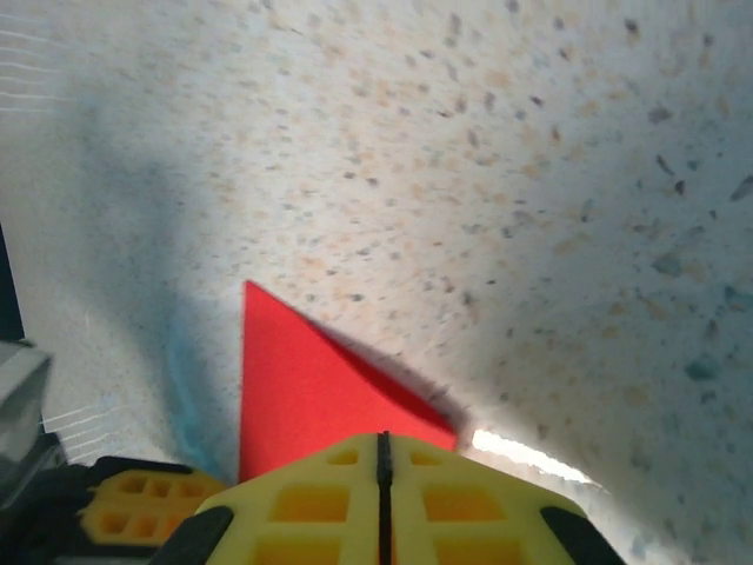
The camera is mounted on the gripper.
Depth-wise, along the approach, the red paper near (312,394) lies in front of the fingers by 2 inches.
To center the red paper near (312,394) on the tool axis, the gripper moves 1 inch to the left and 1 inch down.
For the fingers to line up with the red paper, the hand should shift 1 inch to the left.
